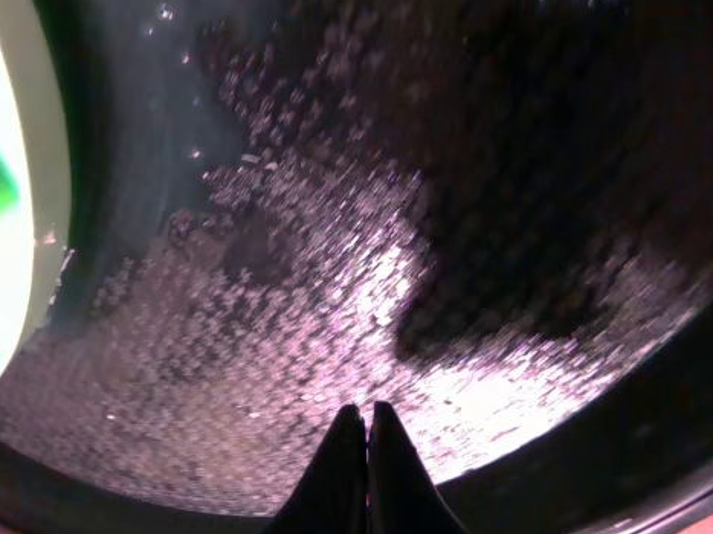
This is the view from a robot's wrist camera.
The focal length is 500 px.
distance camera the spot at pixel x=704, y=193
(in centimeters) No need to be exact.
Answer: 8 cm
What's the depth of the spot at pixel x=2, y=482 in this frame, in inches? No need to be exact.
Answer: 6 in
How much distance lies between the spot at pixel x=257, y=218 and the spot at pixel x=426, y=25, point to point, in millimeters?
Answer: 51 mm
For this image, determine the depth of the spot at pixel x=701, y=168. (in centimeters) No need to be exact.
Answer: 8 cm
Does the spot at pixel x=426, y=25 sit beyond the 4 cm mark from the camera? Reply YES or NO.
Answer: YES
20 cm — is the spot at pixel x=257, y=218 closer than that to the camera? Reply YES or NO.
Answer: YES
